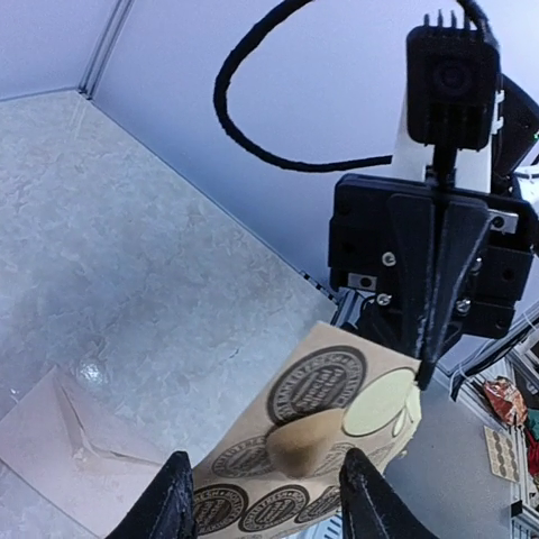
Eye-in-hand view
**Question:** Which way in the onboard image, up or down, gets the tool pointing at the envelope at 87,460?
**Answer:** down

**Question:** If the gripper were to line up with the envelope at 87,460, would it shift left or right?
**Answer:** left

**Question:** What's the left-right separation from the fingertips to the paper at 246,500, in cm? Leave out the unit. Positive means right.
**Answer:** -0.6

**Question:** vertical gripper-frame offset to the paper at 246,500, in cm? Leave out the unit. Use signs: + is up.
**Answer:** -2.2

